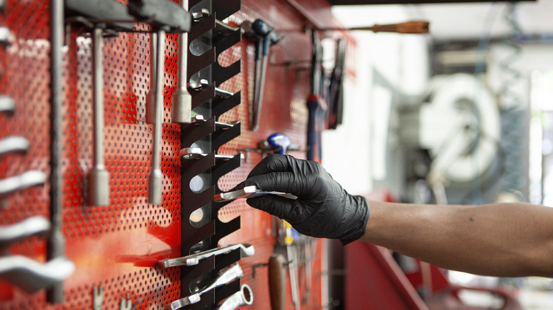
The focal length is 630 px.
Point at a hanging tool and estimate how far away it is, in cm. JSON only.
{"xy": [97, 142], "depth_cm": 67.3}
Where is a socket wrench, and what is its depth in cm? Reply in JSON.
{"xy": [158, 124], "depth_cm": 71.2}
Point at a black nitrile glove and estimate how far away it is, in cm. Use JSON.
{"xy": [311, 199], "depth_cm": 87.3}
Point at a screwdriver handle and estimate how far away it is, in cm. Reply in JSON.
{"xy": [398, 27], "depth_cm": 104.3}
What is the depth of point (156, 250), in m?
0.783
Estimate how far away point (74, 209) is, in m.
0.686
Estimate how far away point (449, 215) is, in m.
0.998
